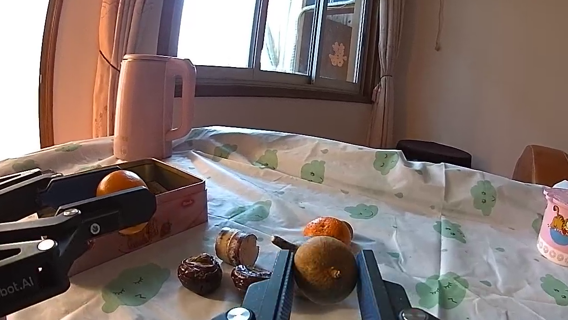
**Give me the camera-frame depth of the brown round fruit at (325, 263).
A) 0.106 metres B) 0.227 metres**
A

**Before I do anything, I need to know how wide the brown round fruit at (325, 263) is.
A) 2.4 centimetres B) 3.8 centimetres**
A

